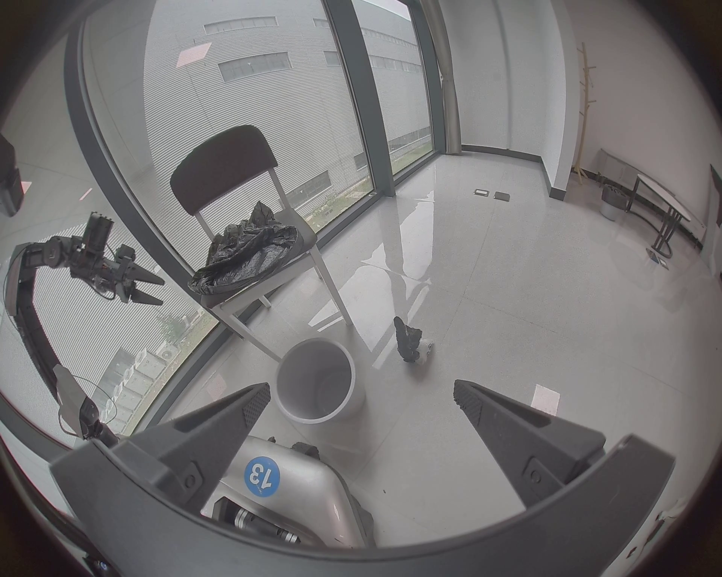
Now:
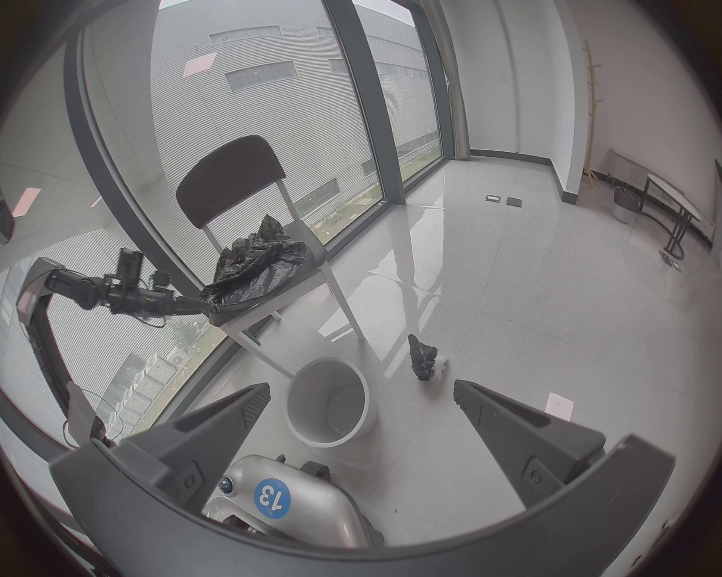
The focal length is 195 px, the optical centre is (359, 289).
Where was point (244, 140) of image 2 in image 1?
[237, 129]
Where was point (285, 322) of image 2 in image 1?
[275, 309]
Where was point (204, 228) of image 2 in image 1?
[197, 214]
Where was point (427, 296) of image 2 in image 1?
[417, 287]
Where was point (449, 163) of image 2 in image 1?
[440, 157]
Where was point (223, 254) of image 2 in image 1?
[215, 239]
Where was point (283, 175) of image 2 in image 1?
[275, 164]
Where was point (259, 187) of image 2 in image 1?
[251, 175]
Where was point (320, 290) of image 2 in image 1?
[310, 280]
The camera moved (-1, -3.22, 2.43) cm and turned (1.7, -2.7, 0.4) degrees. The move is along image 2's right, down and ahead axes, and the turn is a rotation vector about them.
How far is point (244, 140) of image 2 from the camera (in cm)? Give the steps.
Match in image 1: (237, 129)
Lens distortion: too large to triangulate
Estimated depth ≈ 49.8 cm
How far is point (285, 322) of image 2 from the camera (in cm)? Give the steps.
Match in image 1: (275, 309)
Lens distortion: small
Corrected for the turn = (275, 309) rotated by (-1.7, 2.7, -0.4) degrees = (286, 315)
Disparity in y = 315 − 322 = -7 px, too small to triangulate
Estimated depth ≈ 98.3 cm
